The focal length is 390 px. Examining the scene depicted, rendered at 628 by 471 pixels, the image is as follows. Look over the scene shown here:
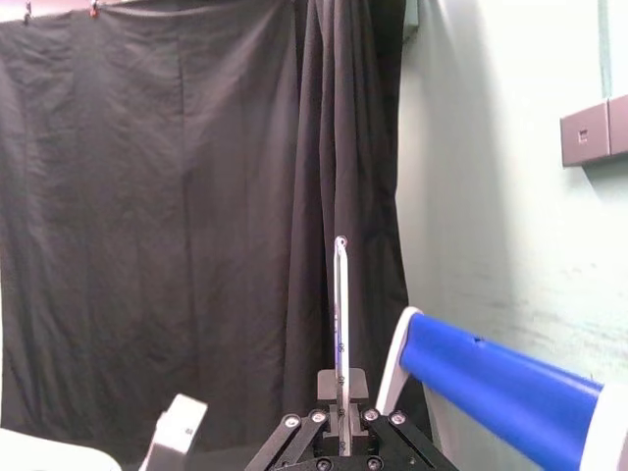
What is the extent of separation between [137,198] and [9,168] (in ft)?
1.70

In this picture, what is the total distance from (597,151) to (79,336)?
58.27 inches

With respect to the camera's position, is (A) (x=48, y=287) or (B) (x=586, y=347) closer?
(B) (x=586, y=347)

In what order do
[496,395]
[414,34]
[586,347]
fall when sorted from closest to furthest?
[496,395] → [586,347] → [414,34]

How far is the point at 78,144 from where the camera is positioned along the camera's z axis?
1.30 metres

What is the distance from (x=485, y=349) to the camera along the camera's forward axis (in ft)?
1.16

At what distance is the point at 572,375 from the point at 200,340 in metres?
1.12

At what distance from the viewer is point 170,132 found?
1.24 meters

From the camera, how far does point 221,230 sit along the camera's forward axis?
1220mm

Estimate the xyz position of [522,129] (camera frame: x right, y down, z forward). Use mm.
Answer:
(429, -236, 804)

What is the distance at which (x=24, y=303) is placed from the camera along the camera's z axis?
1321mm

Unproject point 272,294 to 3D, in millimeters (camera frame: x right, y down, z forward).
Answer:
(-136, 158, 1153)

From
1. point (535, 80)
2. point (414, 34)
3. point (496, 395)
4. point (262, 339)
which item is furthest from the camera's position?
point (414, 34)

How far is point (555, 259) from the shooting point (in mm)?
733

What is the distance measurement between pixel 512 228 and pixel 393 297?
33.7cm

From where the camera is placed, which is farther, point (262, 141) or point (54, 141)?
point (54, 141)

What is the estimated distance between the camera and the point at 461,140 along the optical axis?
1.01 meters

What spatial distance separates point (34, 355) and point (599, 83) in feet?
5.64

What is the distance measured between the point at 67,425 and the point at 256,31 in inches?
56.15

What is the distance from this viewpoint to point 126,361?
1258 millimetres

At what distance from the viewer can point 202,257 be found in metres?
1.23

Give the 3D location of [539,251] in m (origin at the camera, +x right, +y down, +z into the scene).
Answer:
(0.446, 0.020, 0.773)
